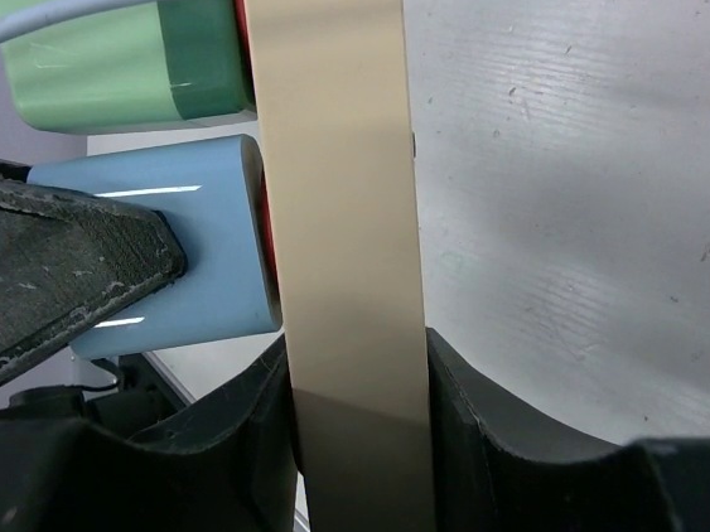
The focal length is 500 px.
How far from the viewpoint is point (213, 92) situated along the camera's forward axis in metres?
0.10

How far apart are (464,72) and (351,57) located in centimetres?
15.6

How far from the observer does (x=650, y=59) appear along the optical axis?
176 millimetres

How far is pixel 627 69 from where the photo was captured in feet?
0.59

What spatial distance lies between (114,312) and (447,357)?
0.07m

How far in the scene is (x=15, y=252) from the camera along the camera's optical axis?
0.285 ft

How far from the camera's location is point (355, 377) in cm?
10.1

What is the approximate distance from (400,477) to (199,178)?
7.3cm

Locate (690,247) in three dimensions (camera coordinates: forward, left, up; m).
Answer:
(0.172, -0.119, 0.006)

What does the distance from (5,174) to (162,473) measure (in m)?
0.11

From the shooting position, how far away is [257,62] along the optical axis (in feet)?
0.30

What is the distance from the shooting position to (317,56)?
9.1 centimetres

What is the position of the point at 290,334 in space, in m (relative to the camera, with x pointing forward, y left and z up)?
(0.100, 0.013, -0.014)

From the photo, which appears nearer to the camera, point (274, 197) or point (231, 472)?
point (231, 472)

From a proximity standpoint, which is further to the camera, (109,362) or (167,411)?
(109,362)

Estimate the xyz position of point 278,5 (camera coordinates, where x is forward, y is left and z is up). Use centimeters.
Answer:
(9.0, 1.4, 4.7)

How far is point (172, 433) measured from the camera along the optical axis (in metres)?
0.07

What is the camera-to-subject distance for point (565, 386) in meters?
0.21

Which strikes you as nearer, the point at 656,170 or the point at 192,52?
the point at 192,52

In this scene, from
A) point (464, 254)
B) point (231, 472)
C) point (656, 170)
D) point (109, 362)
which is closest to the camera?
point (231, 472)

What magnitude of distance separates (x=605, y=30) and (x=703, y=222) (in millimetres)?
80

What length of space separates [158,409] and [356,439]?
0.43 meters

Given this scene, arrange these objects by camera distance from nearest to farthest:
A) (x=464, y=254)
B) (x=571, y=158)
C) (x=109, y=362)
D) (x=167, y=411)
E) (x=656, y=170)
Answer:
1. (x=656, y=170)
2. (x=571, y=158)
3. (x=464, y=254)
4. (x=167, y=411)
5. (x=109, y=362)
